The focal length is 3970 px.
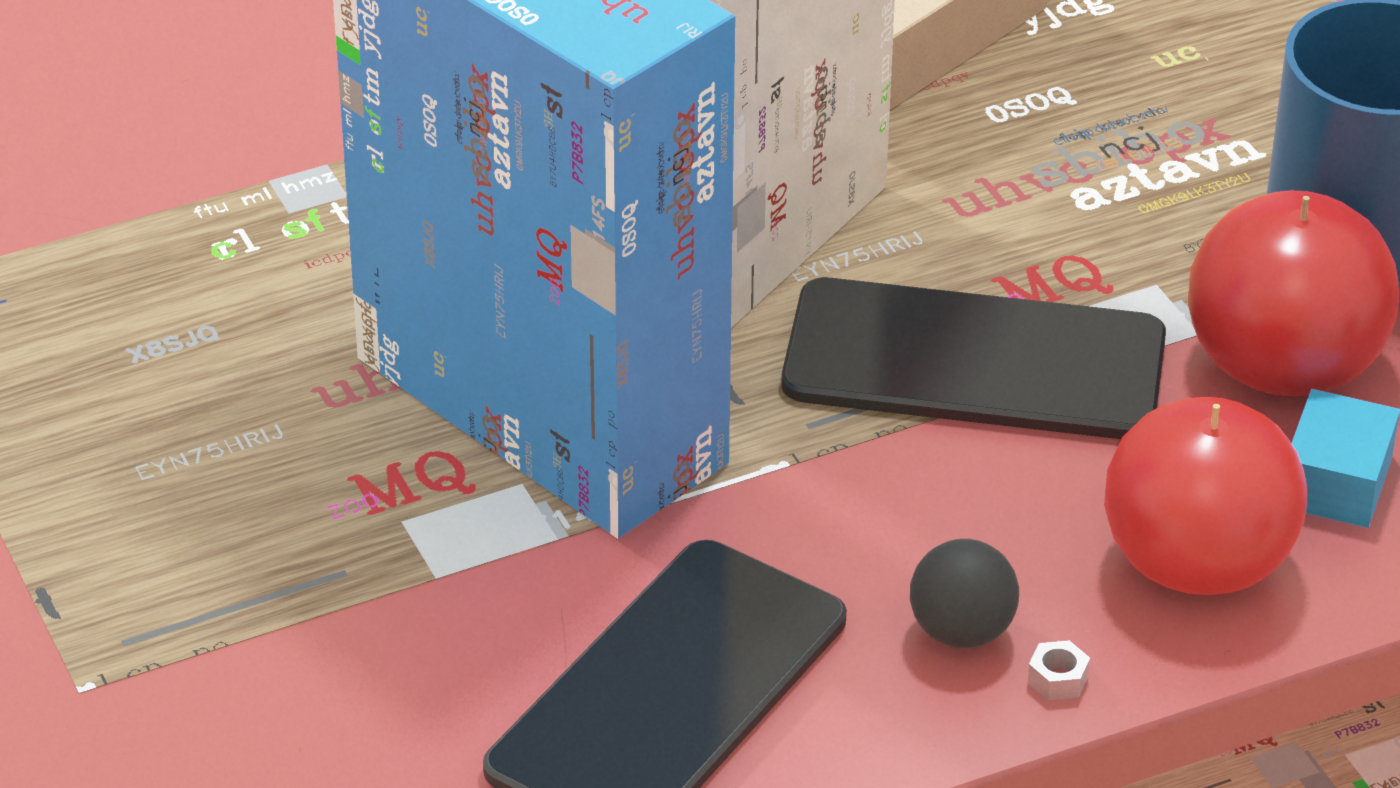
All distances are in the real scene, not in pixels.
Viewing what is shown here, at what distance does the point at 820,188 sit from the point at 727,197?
17.0 cm

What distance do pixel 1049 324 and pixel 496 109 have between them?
10.89 inches

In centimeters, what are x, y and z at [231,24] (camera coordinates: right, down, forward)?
(-20.4, -16.1, 173.2)

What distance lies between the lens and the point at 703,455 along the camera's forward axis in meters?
1.504

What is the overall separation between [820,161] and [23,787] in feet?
1.360

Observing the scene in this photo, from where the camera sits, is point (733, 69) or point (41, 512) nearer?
point (733, 69)

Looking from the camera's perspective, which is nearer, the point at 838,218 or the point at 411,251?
the point at 411,251

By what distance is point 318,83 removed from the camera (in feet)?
5.580

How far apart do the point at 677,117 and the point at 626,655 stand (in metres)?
0.198

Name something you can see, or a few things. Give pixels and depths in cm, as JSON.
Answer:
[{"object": "phone", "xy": [973, 357], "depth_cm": 155.6}, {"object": "ball", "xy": [964, 593], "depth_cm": 142.1}]

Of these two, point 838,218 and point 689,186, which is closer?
point 689,186

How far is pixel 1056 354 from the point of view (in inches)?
61.32

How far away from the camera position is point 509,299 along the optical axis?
1.462 metres

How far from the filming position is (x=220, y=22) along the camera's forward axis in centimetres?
173.3

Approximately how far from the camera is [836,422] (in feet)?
5.051

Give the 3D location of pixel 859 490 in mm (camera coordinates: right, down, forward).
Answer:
(61, 37, 1511)

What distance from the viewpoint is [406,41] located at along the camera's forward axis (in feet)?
4.685

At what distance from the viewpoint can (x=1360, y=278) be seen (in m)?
1.507
